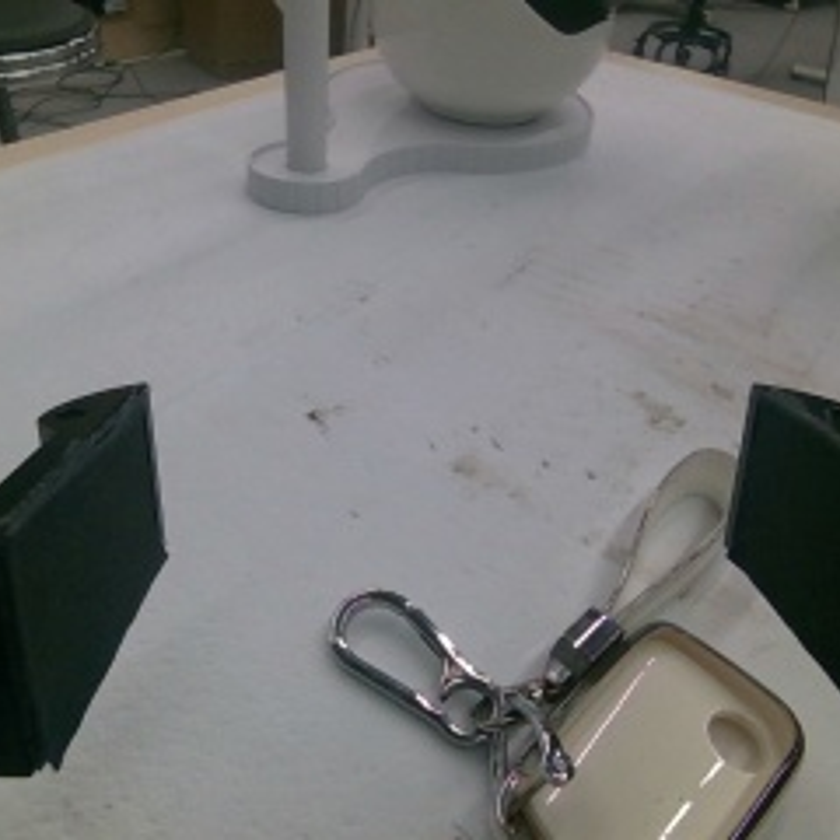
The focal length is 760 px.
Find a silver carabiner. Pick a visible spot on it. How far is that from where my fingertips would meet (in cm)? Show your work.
Where the fingertips would meet: pixel (443, 470), depth: about 11.4 cm
Silver carabiner: pixel (463, 677), depth: about 17.5 cm
Ahead = object depth - fingertip depth = 17.5 - 11.4 = 6.1 cm
Right of the fingertips: about 1.0 cm
Down from the fingertips: about 5.2 cm
Total distance = sqrt(ahead^2 + right^2 + down^2) = sqrt(6.1^2 + 1.0^2 + 5.2^2) = 8.1 cm
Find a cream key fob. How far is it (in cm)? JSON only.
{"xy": [680, 733], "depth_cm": 16.0}
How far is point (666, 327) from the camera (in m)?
0.305
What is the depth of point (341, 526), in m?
0.213
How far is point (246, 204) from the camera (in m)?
0.367
